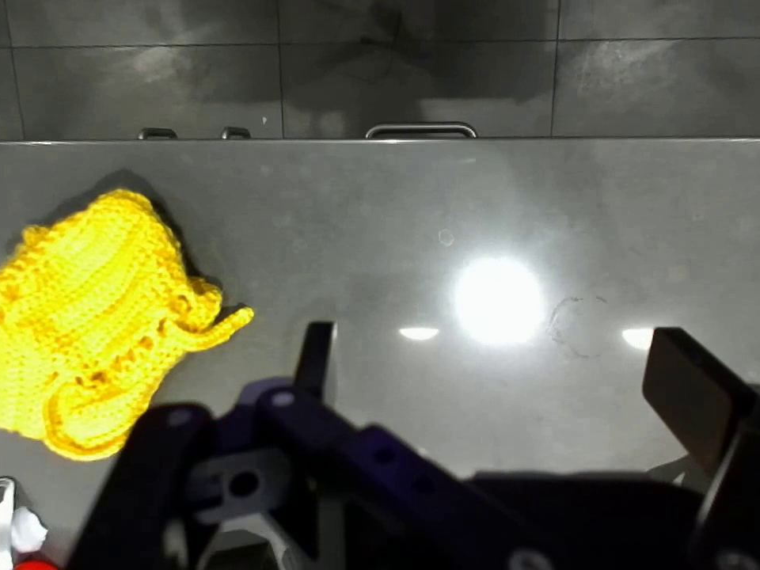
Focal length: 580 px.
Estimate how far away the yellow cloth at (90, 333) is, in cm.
40.3
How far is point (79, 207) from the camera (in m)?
0.443
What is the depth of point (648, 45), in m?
1.239
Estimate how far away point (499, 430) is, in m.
0.478
